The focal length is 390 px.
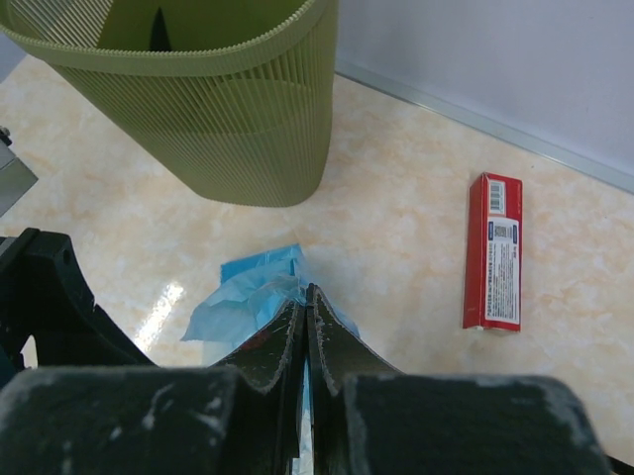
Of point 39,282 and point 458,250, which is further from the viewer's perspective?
point 458,250

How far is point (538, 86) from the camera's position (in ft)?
1.551

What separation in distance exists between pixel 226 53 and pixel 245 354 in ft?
0.661

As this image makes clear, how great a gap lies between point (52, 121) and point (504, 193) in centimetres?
65.7

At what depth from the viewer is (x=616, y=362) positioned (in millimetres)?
435

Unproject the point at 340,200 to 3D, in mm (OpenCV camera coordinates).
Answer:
(31, -54, 517)

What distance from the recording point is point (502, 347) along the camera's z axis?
44.8cm

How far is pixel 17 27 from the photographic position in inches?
10.51

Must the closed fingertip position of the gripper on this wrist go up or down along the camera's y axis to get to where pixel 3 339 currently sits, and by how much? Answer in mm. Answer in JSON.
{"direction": "down", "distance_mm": 18}

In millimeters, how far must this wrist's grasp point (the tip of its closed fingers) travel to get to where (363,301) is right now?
337

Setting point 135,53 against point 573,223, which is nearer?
point 135,53

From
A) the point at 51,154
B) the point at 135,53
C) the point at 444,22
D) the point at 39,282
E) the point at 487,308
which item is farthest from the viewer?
the point at 51,154

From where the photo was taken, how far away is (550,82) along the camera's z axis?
1.509ft

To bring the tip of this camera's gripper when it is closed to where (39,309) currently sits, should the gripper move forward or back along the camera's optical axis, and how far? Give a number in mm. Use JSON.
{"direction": "forward", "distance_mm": 27}

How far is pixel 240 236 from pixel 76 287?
1.092ft

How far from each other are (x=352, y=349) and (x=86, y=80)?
28.9 centimetres

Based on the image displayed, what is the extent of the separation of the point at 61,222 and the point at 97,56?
0.385 metres

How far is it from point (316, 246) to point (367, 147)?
15.8 centimetres

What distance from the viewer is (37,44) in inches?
9.39

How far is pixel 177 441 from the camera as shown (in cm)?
3.0

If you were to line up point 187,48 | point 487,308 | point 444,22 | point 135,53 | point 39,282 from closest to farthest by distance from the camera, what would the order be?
1. point 39,282
2. point 135,53
3. point 487,308
4. point 444,22
5. point 187,48

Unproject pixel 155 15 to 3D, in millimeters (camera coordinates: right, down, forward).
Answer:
(-186, -260, 441)

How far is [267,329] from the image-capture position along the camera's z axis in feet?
0.324

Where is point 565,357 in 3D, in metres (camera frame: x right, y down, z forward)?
(0.284, 0.134, 0.440)

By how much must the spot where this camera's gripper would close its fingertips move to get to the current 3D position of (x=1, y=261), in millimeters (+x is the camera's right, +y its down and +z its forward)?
(-122, -12, 3)

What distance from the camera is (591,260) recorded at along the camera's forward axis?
470 millimetres

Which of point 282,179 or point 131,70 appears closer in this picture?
point 131,70
